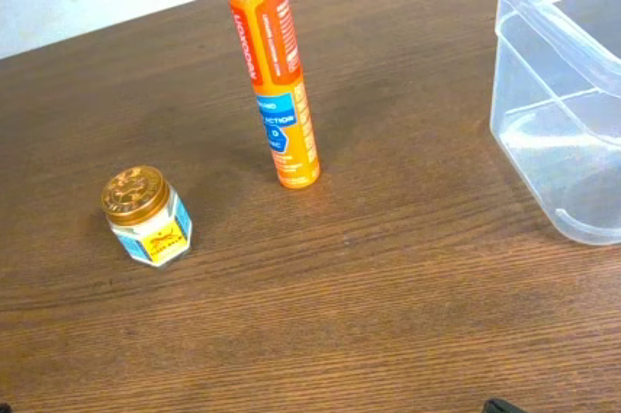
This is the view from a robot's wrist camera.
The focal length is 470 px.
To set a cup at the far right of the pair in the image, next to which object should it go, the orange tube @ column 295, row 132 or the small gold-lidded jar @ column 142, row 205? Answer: the orange tube
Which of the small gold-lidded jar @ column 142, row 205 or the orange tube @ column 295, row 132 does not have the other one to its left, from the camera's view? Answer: the small gold-lidded jar
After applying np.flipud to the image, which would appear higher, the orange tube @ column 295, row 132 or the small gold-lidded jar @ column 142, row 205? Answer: the small gold-lidded jar
